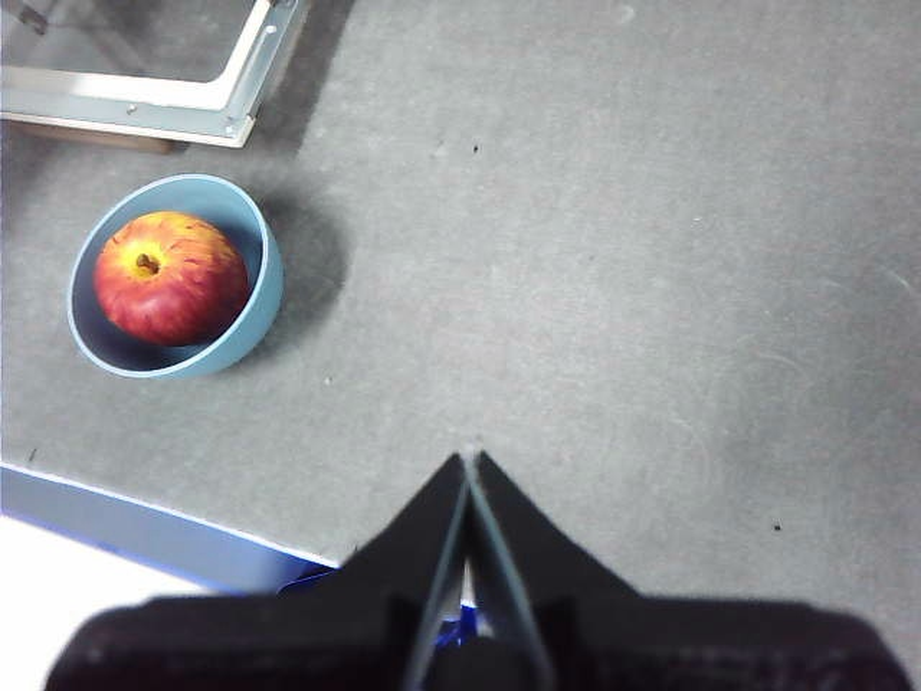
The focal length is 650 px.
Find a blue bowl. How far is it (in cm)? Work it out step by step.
Pixel: (209, 197)
Edge pixels: (71, 276), (282, 276)
Size in the image = 282 − 71 = 211 px
Actual size ≈ 12.2 cm
Distance = focal length × actual size / size in the image = 650 × 12.2 / 211 = 37.6 cm
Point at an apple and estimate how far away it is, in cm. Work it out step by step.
Pixel: (170, 284)
Edge pixels: (131, 333), (210, 227)
Size in the image = √((210 − 131)² + (333 − 227)²) = 132 px
Actual size ≈ 7.0 cm
Distance = focal length × actual size / size in the image = 650 × 7.0 / 132 = 34.5 cm
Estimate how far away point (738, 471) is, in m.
0.316
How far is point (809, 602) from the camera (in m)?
0.293
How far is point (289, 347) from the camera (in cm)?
38.8
